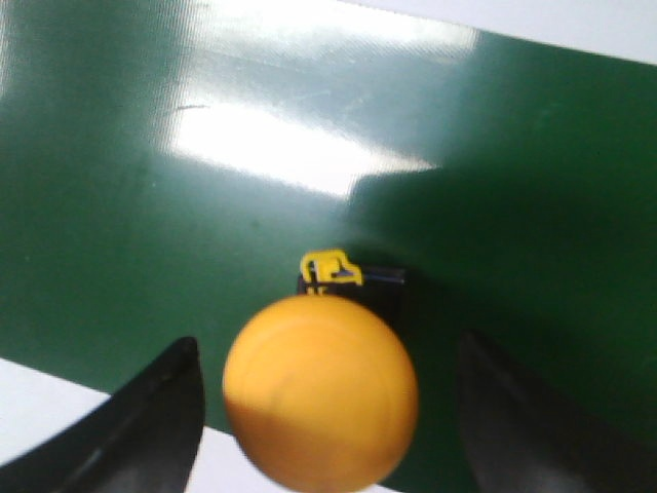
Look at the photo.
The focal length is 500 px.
Operator: Range to the point at (164, 273)? [centimeters]
Robot: 17.8 centimeters
Operator: What's the distance to the point at (262, 390) from the camera position? [centimeters]
Robot: 9.9 centimeters
Operator: Depth check: which is nearer the camera, the point at (346, 448) or the point at (119, 263)?
Robot: the point at (346, 448)
Operator: Between the point at (199, 134) and the point at (489, 219), what's the distance? [centimeters]
Robot: 10.0 centimeters
Operator: What is the distance between the point at (164, 273) and the point at (119, 263), measured point to point? [centimeters]
Robot: 1.7 centimeters
Operator: Give the depth of the point at (544, 227) relative to the camera. [centimeters]
Robot: 15.7 centimeters
